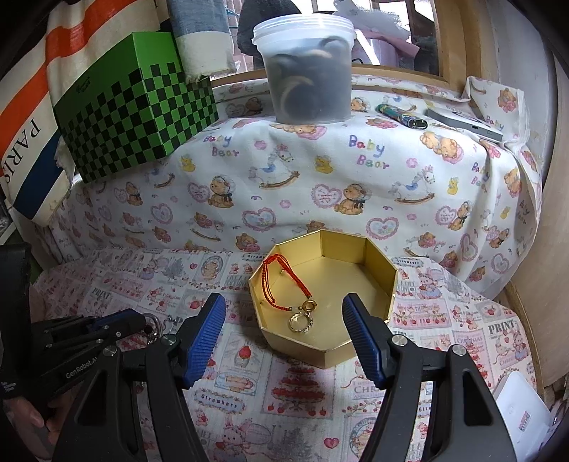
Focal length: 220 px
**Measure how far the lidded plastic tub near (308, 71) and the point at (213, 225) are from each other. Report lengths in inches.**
7.5 inches.

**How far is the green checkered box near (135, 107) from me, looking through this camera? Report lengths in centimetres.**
13.2 centimetres.

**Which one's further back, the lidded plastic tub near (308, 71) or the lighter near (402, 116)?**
The lighter.

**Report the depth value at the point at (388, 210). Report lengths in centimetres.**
19.9 centimetres.

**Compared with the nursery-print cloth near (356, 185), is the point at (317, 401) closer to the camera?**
Yes.

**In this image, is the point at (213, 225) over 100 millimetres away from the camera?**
Yes.

